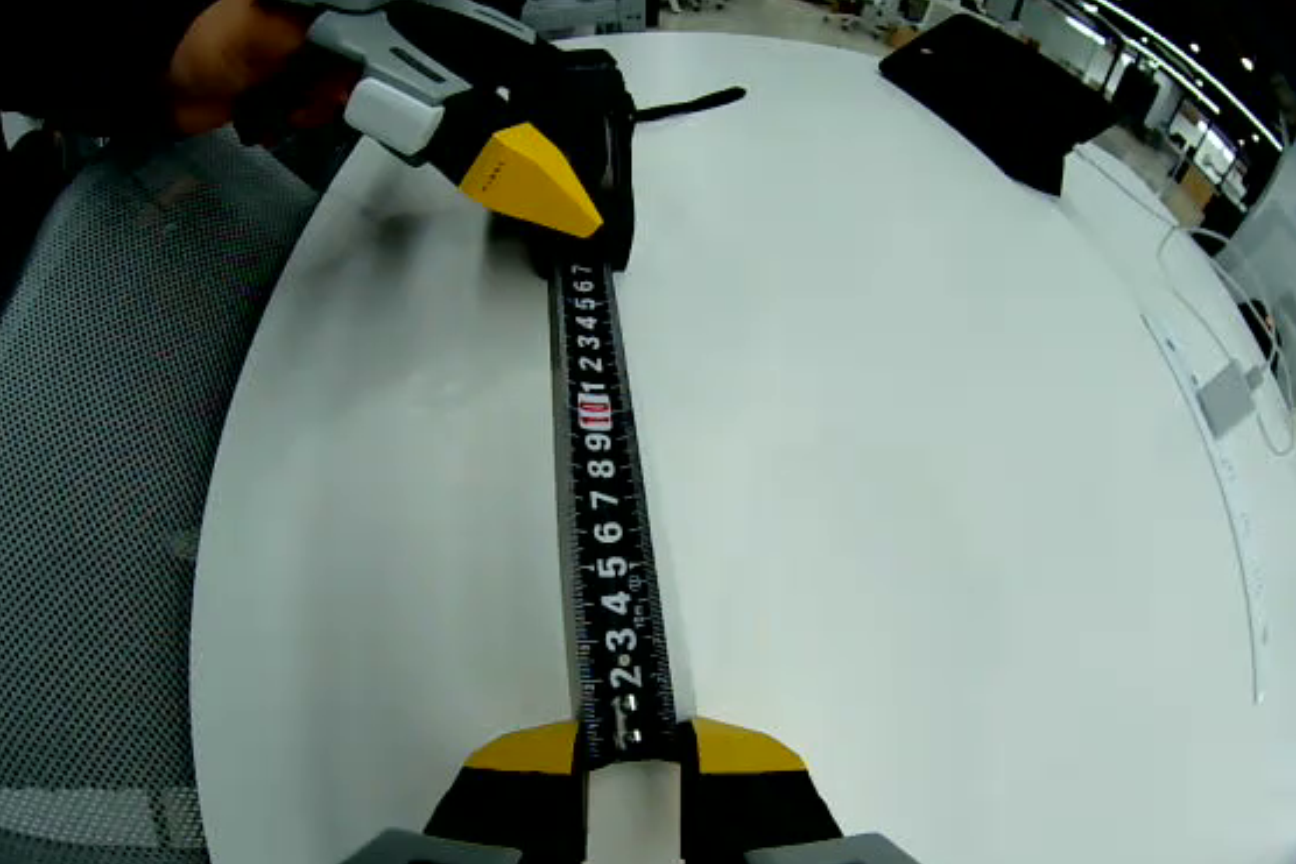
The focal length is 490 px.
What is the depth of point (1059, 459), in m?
0.16
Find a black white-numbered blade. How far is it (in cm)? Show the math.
Position in the image: (614, 606)
Edge pixels: (560, 518), (644, 508)
Apparent size = √((644 - 560)² + (518 - 508)²) = 85 px
Actual size ≈ 2.2 cm
Distance = focal length · actual size / apparent size = 490 · 2.2 / 85 = 12.7 cm
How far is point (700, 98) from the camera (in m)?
0.27
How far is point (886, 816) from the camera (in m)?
0.11
